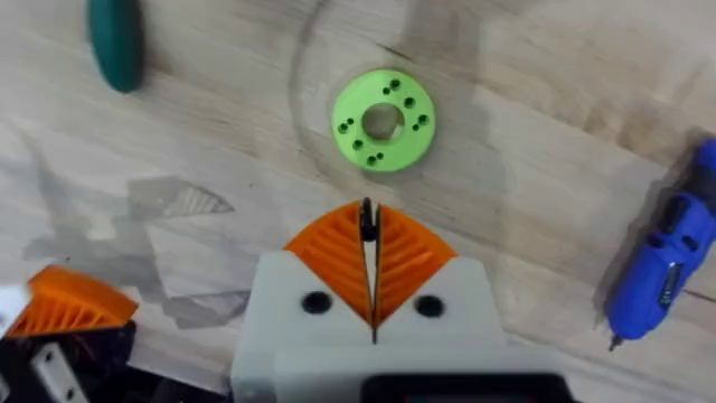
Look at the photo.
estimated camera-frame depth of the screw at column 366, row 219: 18.8 centimetres
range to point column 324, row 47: 34.9 centimetres
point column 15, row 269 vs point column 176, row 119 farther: Point column 15, row 269
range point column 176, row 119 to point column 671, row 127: 45.0 centimetres
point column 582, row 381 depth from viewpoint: 48.3 centimetres
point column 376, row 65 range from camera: 35.3 centimetres
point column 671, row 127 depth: 36.6 centimetres
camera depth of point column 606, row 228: 40.6 centimetres
